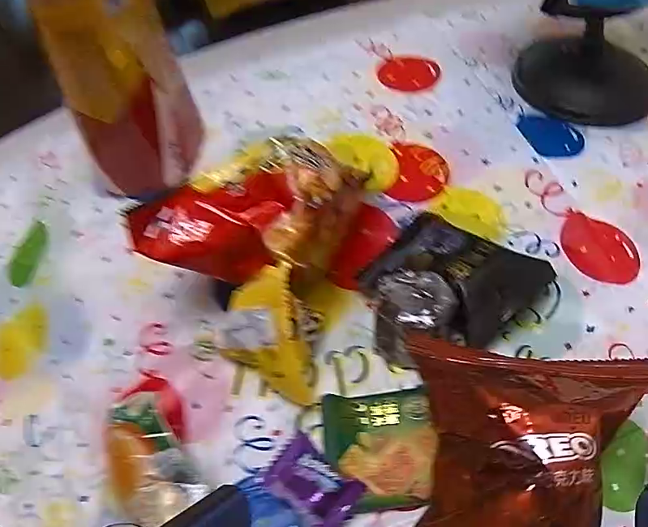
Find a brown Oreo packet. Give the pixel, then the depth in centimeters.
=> (525, 463), 18 centimetres
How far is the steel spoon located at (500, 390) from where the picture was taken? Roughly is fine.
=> I can't find the steel spoon in this picture.
